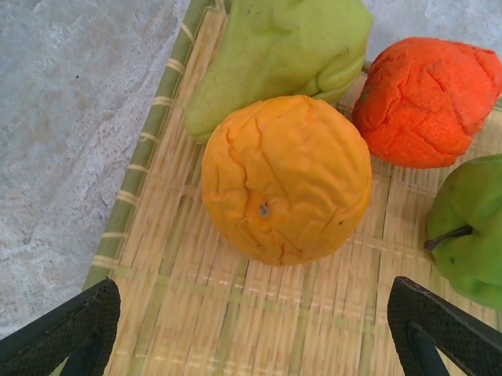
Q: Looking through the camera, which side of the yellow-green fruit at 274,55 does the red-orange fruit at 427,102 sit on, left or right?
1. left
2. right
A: 2.
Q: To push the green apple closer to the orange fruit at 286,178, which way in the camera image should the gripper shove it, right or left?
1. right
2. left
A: 2.
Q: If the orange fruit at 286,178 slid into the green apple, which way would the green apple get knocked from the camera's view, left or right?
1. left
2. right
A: 2.
